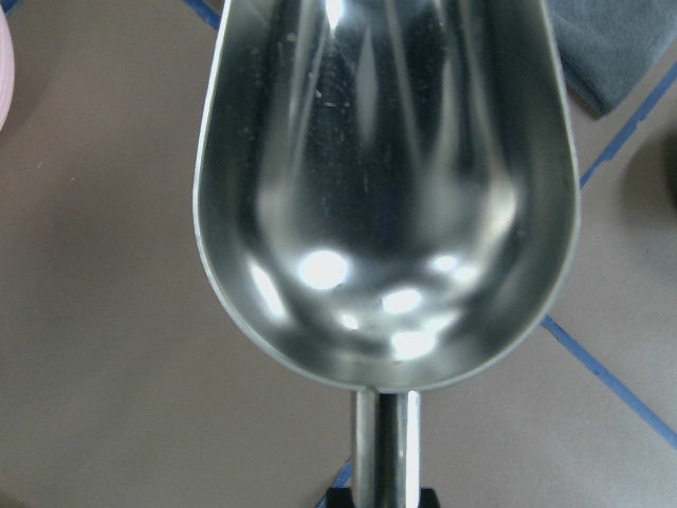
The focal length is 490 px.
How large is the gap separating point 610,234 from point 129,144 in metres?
0.376

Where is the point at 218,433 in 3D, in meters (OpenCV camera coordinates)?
(-0.088, 0.131, 0.354)

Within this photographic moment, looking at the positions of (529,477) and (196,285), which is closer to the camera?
(196,285)

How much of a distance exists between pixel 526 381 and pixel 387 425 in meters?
0.303

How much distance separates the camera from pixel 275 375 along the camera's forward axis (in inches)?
14.17

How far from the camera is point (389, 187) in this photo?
17.3cm

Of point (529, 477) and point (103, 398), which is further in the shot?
point (529, 477)

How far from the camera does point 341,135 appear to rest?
172 mm

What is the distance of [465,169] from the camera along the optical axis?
0.174 meters

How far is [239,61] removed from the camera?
0.542ft

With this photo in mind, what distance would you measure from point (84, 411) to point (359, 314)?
0.270m

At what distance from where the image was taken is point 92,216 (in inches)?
13.27

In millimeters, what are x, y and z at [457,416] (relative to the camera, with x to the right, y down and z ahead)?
(92, 128, 383)

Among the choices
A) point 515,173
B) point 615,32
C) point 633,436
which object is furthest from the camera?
point 633,436

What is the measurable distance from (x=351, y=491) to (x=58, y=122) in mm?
318

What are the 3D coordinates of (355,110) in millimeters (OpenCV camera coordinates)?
(6, -50, 172)

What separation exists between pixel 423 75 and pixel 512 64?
0.030m

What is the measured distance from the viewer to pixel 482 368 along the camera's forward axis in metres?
0.145

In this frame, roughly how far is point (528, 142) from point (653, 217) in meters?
0.306

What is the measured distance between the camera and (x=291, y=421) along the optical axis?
0.363 m

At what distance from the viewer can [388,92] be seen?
173 millimetres

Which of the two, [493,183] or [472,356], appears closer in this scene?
[472,356]

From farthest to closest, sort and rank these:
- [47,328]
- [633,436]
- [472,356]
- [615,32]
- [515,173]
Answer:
[633,436]
[615,32]
[47,328]
[515,173]
[472,356]
